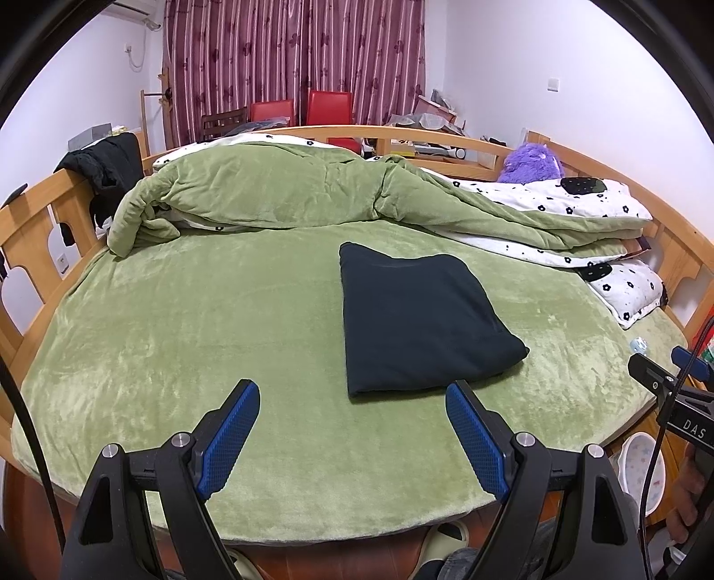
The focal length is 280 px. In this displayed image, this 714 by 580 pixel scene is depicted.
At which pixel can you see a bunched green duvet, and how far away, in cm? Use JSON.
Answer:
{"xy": [286, 192], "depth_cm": 75.9}

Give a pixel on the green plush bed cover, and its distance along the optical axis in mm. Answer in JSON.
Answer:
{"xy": [201, 339], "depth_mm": 445}

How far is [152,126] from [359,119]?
6.509ft

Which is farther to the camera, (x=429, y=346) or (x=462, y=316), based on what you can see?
(x=462, y=316)

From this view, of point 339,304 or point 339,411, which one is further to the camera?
point 339,304

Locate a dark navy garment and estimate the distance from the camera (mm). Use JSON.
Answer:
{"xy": [420, 319], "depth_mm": 427}

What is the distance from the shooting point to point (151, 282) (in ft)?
1.86

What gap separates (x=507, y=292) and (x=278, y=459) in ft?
1.90

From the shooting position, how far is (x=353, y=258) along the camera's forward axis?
21.61 inches

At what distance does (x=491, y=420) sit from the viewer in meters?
0.09

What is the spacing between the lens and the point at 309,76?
1671 mm

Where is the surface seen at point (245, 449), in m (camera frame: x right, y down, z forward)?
(-0.139, 0.181, 0.306)

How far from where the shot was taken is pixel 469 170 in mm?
1225

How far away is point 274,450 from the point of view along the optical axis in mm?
310

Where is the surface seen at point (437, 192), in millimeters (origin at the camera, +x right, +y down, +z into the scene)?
(259, -359, 751)

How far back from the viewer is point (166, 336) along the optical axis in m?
0.44

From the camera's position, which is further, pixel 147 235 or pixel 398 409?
pixel 147 235

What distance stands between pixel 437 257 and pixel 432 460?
40.5 centimetres

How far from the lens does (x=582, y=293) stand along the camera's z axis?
59.5cm

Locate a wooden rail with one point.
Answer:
(27, 232)

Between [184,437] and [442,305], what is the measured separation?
43.3 cm
